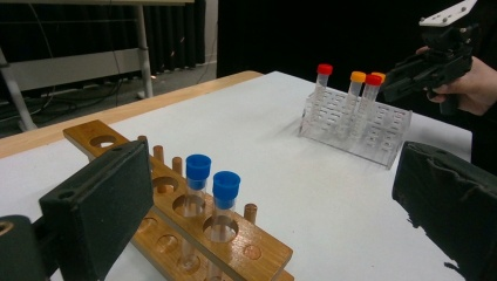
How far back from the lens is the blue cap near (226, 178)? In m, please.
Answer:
The blue cap near (226, 178) sits about 0.156 m away.
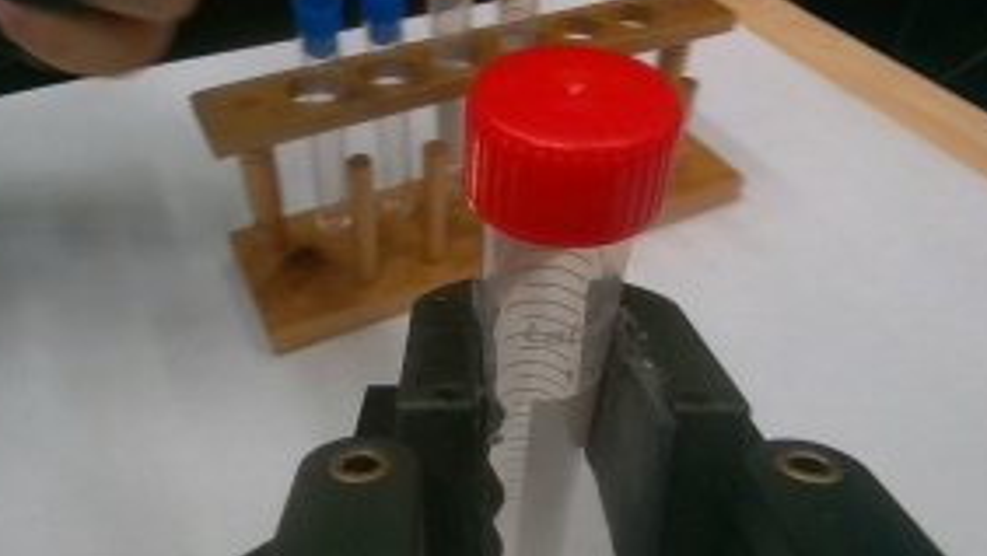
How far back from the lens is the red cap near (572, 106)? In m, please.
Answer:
The red cap near (572, 106) sits about 0.059 m away.
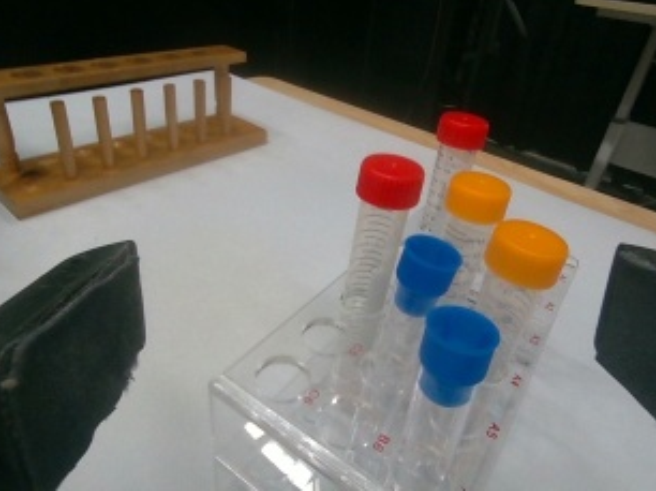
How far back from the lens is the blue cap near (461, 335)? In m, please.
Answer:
The blue cap near (461, 335) sits about 0.102 m away.
